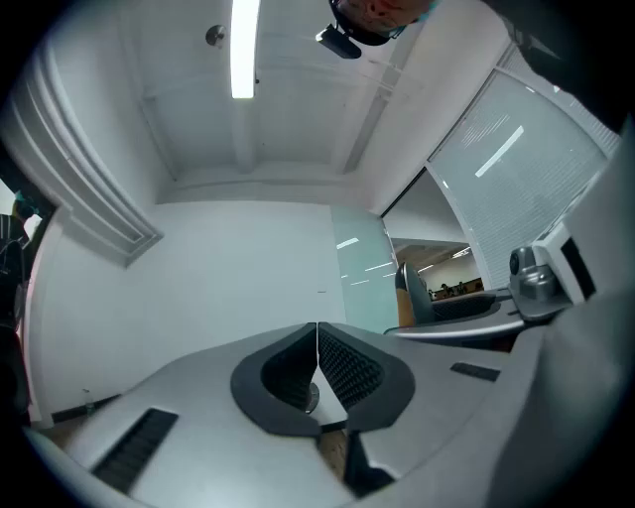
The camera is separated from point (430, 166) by 1167mm.
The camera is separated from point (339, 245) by 1721mm.
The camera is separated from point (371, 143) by 2107mm.
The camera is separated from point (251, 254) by 1440mm.
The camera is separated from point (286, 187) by 2112mm.
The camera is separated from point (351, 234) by 1821mm.
